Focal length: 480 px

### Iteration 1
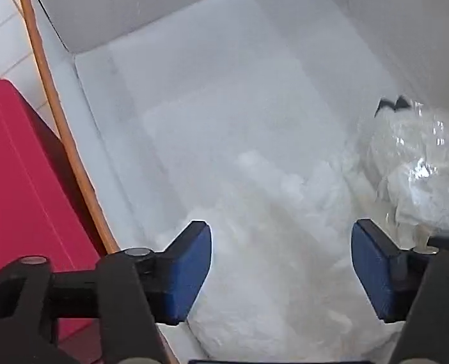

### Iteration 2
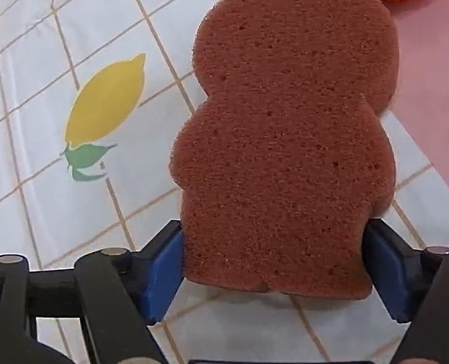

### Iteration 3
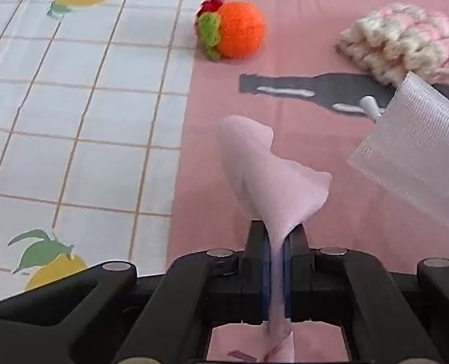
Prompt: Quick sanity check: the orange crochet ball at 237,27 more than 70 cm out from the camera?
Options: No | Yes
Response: No

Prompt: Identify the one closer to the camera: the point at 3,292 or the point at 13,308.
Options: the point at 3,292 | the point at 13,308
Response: the point at 13,308

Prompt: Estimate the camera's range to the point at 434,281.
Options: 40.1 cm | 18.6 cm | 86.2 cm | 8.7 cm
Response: 8.7 cm

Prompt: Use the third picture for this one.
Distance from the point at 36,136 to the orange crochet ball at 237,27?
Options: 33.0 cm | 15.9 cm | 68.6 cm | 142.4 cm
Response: 15.9 cm

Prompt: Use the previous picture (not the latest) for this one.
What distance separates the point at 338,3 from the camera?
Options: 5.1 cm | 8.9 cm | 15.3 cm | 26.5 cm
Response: 15.3 cm

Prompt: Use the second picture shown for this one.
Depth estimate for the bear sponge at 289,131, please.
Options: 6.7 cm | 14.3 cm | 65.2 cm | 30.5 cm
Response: 14.3 cm

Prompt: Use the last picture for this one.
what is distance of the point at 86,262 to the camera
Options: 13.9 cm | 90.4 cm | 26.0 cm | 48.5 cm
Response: 26.0 cm

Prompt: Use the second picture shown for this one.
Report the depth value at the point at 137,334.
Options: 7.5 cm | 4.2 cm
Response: 7.5 cm

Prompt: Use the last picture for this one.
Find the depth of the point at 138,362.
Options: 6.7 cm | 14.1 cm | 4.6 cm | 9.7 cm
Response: 6.7 cm

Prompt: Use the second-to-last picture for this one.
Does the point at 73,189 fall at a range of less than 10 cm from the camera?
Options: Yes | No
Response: No

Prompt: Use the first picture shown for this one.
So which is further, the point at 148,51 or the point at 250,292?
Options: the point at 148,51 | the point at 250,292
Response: the point at 148,51

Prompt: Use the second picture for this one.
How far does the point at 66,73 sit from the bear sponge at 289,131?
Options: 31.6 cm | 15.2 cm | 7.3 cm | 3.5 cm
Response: 15.2 cm

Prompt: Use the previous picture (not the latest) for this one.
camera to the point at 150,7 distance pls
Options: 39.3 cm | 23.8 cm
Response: 23.8 cm

